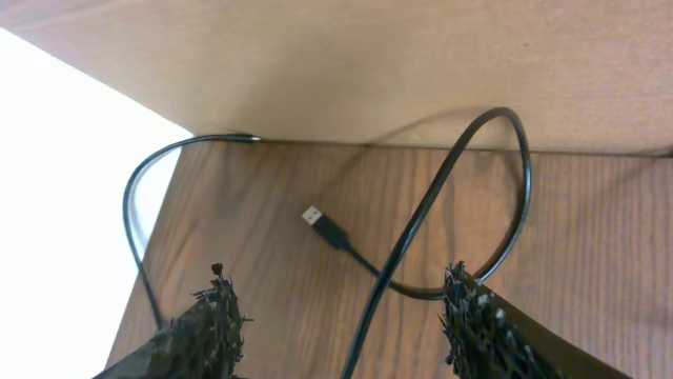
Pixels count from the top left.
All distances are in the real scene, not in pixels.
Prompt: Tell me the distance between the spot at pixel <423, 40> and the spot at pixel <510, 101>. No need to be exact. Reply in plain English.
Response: Estimated: 0.07m.

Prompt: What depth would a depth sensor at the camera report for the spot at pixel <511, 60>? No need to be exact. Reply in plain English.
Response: About 0.16m from the camera.

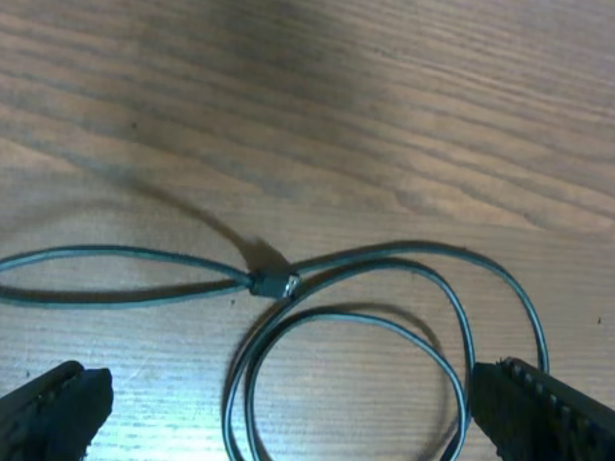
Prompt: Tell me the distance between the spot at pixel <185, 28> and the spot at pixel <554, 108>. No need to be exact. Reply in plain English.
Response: Estimated: 0.24m.

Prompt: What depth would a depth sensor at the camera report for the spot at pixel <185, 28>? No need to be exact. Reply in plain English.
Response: About 0.22m from the camera.

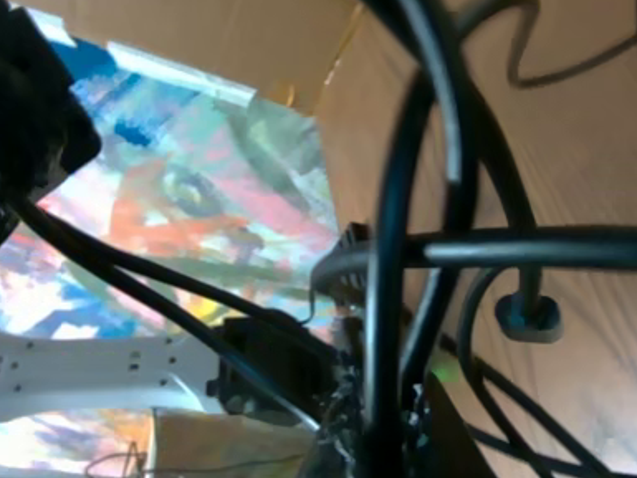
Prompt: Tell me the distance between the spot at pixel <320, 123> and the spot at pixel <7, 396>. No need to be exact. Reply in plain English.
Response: Estimated: 0.61m.

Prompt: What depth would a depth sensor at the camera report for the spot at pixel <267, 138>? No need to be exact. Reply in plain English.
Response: About 1.00m from the camera.

